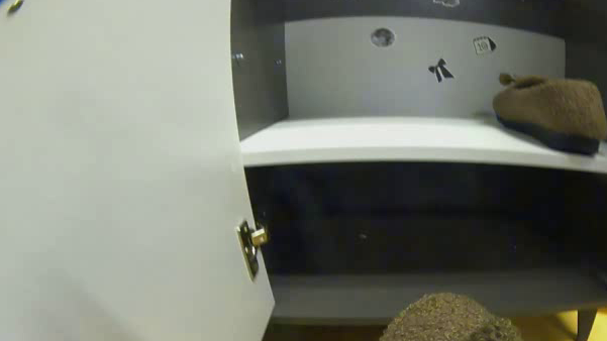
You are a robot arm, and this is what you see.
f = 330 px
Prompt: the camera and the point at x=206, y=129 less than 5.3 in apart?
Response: No.

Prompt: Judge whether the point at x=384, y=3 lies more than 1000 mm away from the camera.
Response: No.

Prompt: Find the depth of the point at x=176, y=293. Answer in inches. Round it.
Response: 7 in.

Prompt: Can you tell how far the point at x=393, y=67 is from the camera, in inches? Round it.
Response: 20 in.

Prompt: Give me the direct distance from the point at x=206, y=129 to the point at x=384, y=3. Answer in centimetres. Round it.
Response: 42 cm.

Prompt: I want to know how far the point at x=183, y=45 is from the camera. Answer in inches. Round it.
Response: 8 in.

